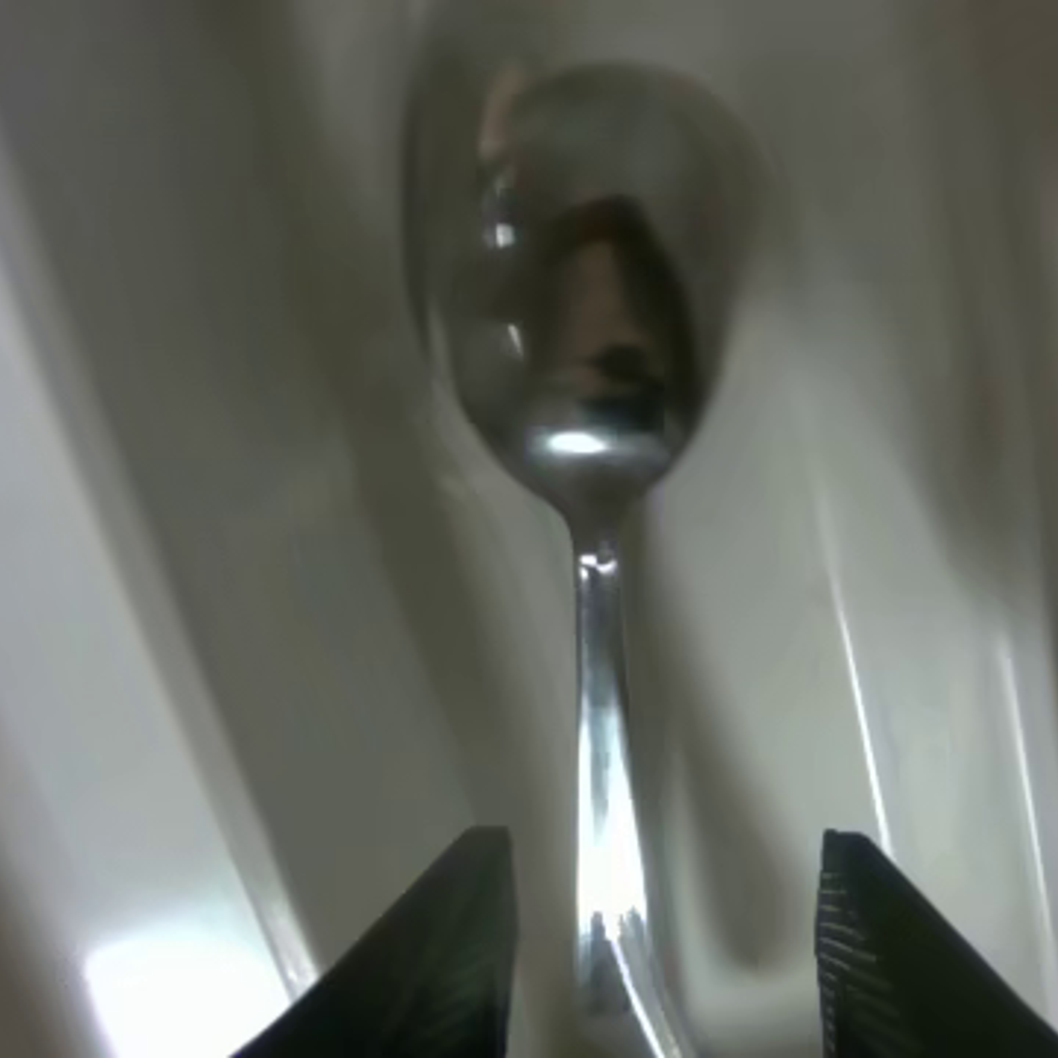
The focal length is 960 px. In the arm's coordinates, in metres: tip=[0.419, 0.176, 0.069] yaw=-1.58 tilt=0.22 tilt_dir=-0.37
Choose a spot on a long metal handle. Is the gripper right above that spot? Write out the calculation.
Long metal handle: at (627, 1009)
Spot straight below the gripper: (624, 632)
Offset right in the image: about 0.000 m
Offset up in the image: about -0.077 m
Image right, in the arm's axes = (cos(yaw), sin(yaw)) = (cos(-1.58), sin(-1.58)) = (-0.009, -1.000)
Image up, in the arm's axes = (-sin(yaw), cos(yaw)) = (1.000, -0.009)
Move = offset right * image right + offset up * image up = 0.000 * (-0.009, -1.000) + (-0.077) * (1.000, -0.009) = (-0.077, 0.001) m
New position = tip + move = (0.419, 0.176) + (-0.077, 0.001) = (0.342, 0.177) m
Distance to move = sqrt((-0.077)^2 + 0.001^2) = 0.077 m
Lined up (within 0.02 m)? 0.077 >= 0.02, so no
